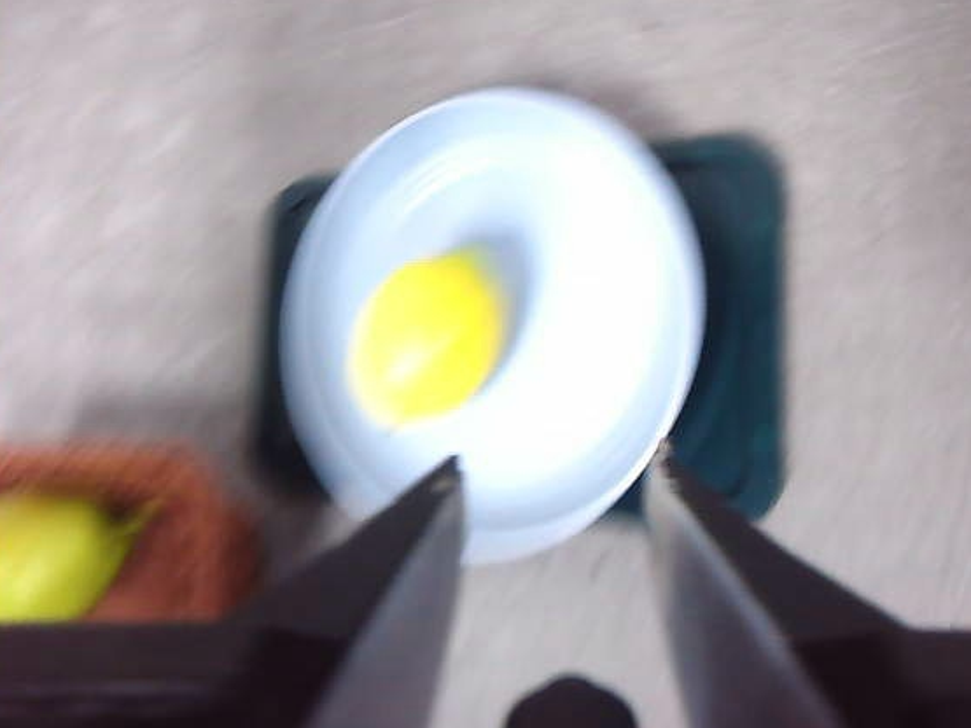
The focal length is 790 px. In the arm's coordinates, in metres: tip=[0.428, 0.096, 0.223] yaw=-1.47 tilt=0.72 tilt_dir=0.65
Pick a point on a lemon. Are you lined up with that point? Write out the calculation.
Lemon: at (429, 329)
Going straight down, the gripper lands at: (771, 512)
Error right in the picture ≈ -0.118 m
Error up in the picture ≈ 0.067 m
Picture right, in the arm's axes = (cos(yaw), sin(yaw)) = (cos(-1.47), sin(-1.47)) = (0.101, -0.995)
Picture up, in the arm's axes = (-sin(yaw), cos(yaw)) = (0.995, 0.101)
Move = error right × picture right + error up × picture up = -0.118 × (0.101, -0.995) + 0.067 × (0.995, 0.101) = (0.055, 0.124) m
Target = tip + move = (0.428, 0.096) + (0.055, 0.124) = (0.483, 0.220) m
Length of the move = √(0.055² + 0.124²) = 0.136 m
Lined up (within 0.02 m)? 0.136 ≥ 0.02, so no
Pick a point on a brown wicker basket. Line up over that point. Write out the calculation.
Brown wicker basket: at (203, 552)
Going straight down, the gripper lands at: (771, 512)
Error right in the picture ≈ -0.230 m
Error up in the picture ≈ -0.019 m
Picture right, in the arm's axes = (cos(yaw), sin(yaw)) = (cos(-1.47), sin(-1.47)) = (0.101, -0.995)
Picture up, in the arm's axes = (-sin(yaw), cos(yaw)) = (0.995, 0.101)
Move = error right × picture right + error up × picture up = -0.230 × (0.101, -0.995) + (-0.019) × (0.995, 0.101) = (-0.042, 0.227) m
Target = tip + move = (0.428, 0.096) + (-0.042, 0.227) = (0.386, 0.323) m
Length of the move = √((-0.042)² + 0.227²) = 0.231 m
Lined up before moving (within 0.02 m)? 0.231 ≥ 0.02, so no
